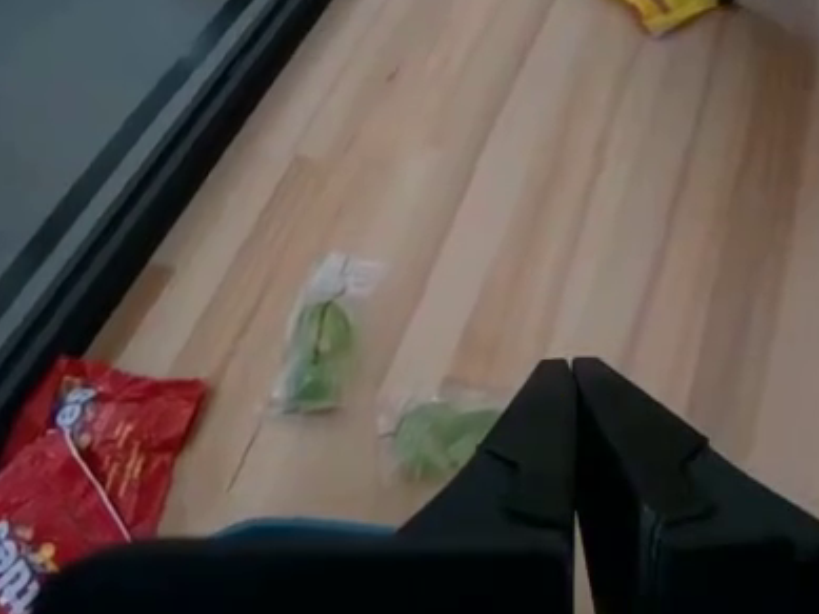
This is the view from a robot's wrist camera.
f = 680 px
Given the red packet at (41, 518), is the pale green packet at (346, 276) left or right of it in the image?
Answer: Right.
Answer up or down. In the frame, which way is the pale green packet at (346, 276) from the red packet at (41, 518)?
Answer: Up.
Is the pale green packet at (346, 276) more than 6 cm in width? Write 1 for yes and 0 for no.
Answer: 0
